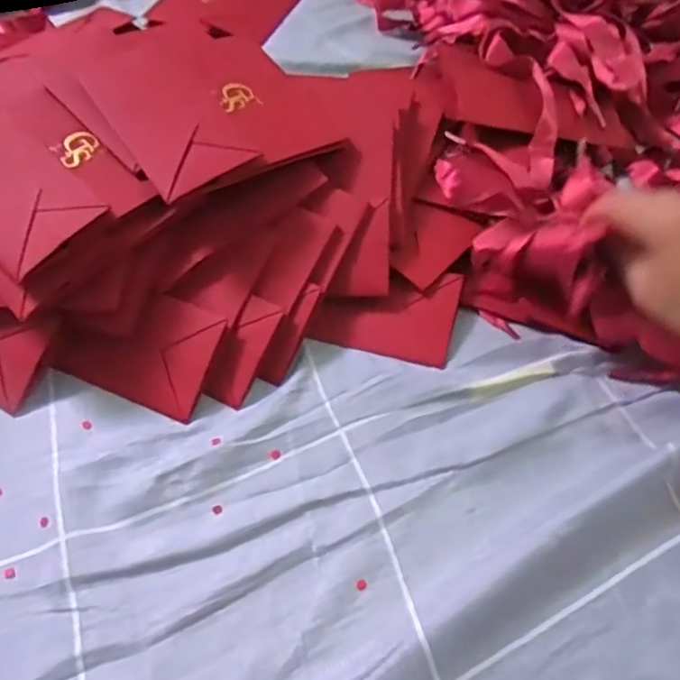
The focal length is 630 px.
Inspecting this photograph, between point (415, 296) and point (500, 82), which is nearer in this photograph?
point (415, 296)

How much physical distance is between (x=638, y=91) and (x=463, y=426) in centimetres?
33.8

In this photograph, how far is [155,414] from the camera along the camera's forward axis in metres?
0.395

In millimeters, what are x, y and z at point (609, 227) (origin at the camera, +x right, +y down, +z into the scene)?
(158, -66, 370)

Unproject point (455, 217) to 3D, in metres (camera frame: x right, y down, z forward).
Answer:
(0.084, -0.088, 0.455)

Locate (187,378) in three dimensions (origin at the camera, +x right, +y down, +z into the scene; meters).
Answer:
(-0.096, 0.024, 0.397)

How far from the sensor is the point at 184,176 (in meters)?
0.397

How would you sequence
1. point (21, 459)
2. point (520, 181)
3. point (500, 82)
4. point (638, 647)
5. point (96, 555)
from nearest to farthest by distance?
point (638, 647), point (96, 555), point (21, 459), point (520, 181), point (500, 82)

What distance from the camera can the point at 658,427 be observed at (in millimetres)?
379

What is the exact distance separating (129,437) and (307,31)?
19.04 inches

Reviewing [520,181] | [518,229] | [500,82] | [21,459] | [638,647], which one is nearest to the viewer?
[638,647]

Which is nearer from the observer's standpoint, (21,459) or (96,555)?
(96,555)

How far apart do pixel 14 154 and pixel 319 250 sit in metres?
0.210

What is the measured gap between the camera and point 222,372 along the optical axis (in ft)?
1.315

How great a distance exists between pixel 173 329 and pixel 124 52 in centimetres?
21.5

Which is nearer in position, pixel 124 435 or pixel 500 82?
pixel 124 435

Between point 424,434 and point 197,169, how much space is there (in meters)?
0.218

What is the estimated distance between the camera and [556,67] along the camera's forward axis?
0.517m

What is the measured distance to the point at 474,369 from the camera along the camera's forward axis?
1.338ft

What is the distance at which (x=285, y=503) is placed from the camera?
1.178ft

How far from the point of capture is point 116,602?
0.331m

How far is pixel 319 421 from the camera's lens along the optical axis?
0.389 meters

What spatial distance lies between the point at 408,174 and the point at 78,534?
0.319 metres
